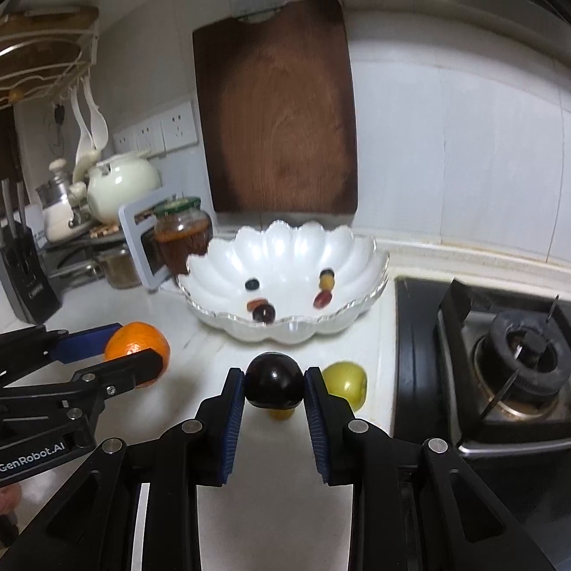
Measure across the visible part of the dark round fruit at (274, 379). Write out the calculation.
Physical size ≈ 2.6 cm
Edge pixels: (274, 352), (274, 409)
Size in pixels = 409 - 352 = 57 px
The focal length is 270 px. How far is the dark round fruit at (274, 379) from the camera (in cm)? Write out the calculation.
Distance from the camera = focal length × physical size / size in pixels = 270 × 2.6 / 57 = 12.3 cm
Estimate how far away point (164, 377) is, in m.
0.29
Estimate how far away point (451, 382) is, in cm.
21.6
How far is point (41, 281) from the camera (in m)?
0.43
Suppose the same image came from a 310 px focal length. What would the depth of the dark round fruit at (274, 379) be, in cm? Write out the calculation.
Distance from the camera = focal length × physical size / size in pixels = 310 × 2.6 / 57 = 14.1 cm
